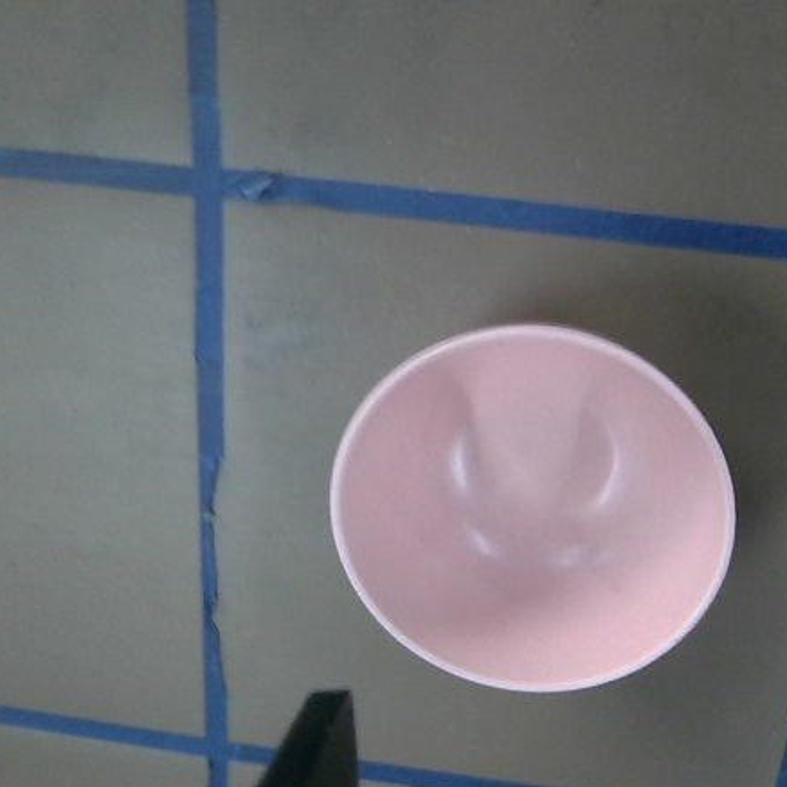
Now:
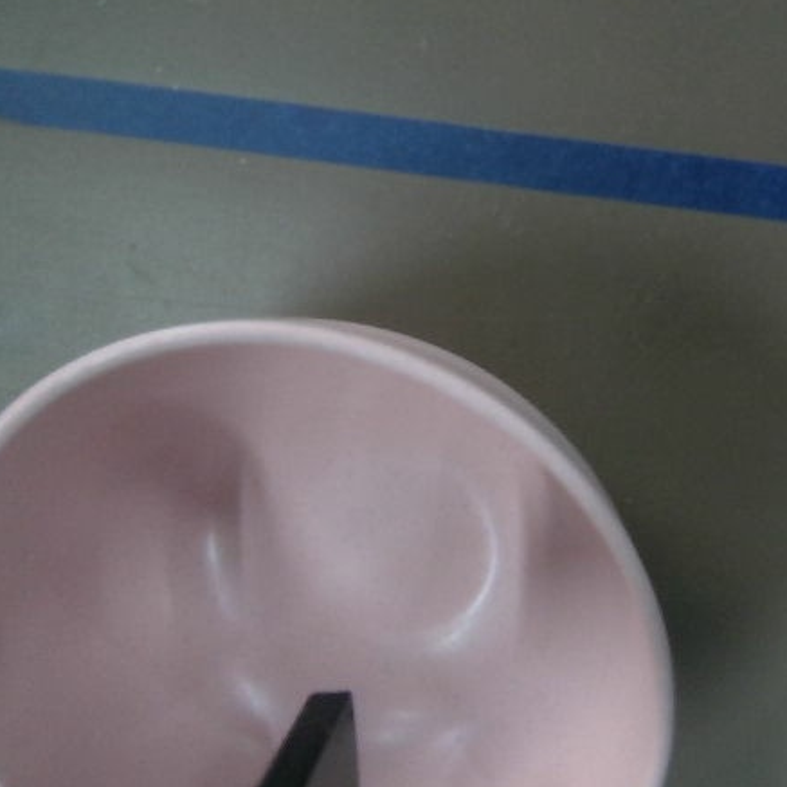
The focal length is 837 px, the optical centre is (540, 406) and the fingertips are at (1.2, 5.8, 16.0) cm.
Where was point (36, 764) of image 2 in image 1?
[379, 580]
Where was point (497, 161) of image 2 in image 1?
[620, 229]
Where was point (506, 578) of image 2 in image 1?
[624, 474]
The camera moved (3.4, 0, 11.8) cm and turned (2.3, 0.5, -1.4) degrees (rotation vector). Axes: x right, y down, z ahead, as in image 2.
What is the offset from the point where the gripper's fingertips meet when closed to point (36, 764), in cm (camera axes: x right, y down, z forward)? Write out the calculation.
Same point in image 1: (379, 580)
Lens distortion: small
Corrected for the turn = (379, 580) rotated by (-2.3, -0.5, 1.4) degrees = (365, 612)
Disparity in x = 365 - 36 = 329 px
Pixels from centre = 365 - 540 = -175 px
Depth = (focal length * move right - pixels from centre * move ahead) / disparity = (837 * 3.4 - (-175) * 11.8) / 329 = (2845.8 - (-2065)) / 329 = 4910.8 / 329 = 14.9 cm
Right of the camera = (x - centre x) * depth / focal length = (36 - 540) * 14.9 / 837 = -9.0 cm
Down from the camera = (y - centre y) * depth / focal length = (764 - 406) * 14.9 / 837 = 6.4 cm
From the fingertips = (right, down, depth) - fingertips = (-9.0, 6.4, 14.9) - (1.2, 5.8, 16.0) = (-10.2, 0.6, -1.1) cm
Between the fingers? no
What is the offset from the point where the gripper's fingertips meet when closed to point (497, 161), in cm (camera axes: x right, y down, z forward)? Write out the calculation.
Same point in image 1: (620, 229)
Lens distortion: small
Corrected for the turn = (620, 229) rotated by (-2.3, -0.5, 1.4) degrees = (616, 266)
Disparity in x = 616 - 497 = 119 px
Pixels from centre = 616 - 540 = 76 px
Depth = (focal length * move right - pixels from centre * move ahead) / disparity = (837 * 3.4 - 76 * 11.8) / 119 = (2845.8 - 896.8) / 119 = 1949 / 119 = 16.4 cm
Right of the camera = (x - centre x) * depth / focal length = (497 - 540) * 16.4 / 837 = -0.8 cm
Down from the camera = (y - centre y) * depth / focal length = (161 - 406) * 16.4 / 837 = -4.8 cm
From the fingertips = (right, down, depth) - fingertips = (-0.8, -4.8, 16.4) - (1.2, 5.8, 16.0) = (-2.0, -10.6, 0.4) cm
Between the fingers? no
